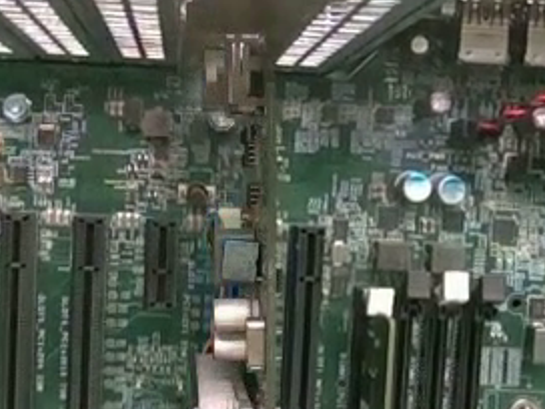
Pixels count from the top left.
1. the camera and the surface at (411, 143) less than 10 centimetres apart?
no
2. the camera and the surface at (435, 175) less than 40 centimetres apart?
yes
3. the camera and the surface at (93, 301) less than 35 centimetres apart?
yes
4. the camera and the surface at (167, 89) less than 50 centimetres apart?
yes
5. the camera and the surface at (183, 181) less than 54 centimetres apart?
yes
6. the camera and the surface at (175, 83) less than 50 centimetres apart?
yes
